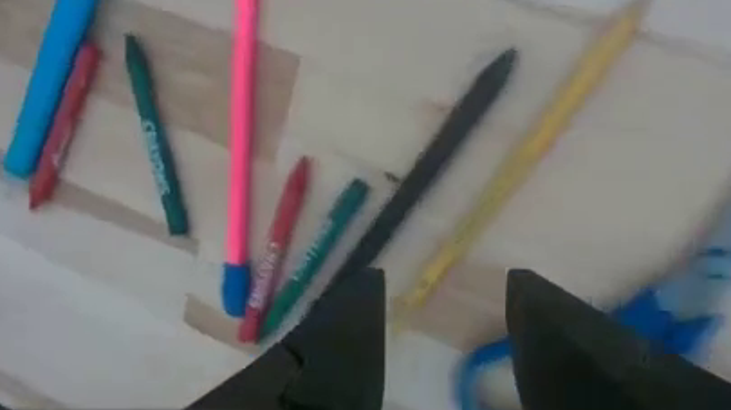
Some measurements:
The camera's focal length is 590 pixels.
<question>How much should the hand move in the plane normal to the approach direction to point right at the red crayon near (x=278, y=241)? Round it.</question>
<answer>left: 6 centimetres, down: 5 centimetres</answer>
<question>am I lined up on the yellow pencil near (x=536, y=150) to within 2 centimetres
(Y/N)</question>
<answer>N</answer>
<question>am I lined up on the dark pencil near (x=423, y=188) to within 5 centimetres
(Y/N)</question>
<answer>Y</answer>
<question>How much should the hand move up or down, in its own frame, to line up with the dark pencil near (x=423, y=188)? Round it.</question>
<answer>down: 2 centimetres</answer>
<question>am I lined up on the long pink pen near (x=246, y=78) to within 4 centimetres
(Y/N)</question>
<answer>N</answer>
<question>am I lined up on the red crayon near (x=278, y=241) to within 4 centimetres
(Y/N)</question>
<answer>N</answer>
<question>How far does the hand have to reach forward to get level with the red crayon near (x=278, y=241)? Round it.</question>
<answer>13 centimetres</answer>
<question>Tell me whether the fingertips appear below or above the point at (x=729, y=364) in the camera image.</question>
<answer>above</answer>
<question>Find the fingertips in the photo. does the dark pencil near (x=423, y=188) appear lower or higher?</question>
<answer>higher</answer>
